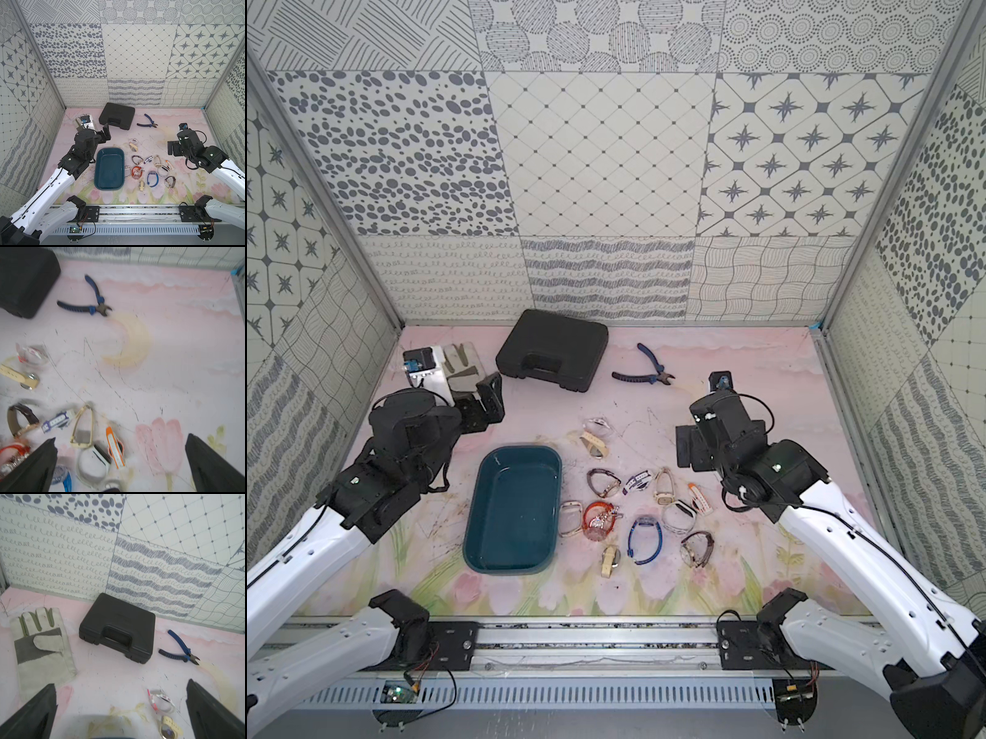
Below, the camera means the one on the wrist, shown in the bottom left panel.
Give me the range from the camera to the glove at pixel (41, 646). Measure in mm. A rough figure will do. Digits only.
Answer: 383
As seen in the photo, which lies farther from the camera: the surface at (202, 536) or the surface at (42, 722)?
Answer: surface at (202, 536)
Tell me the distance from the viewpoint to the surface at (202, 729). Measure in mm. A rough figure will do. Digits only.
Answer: 81
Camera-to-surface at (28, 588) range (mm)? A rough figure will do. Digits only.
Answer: 540
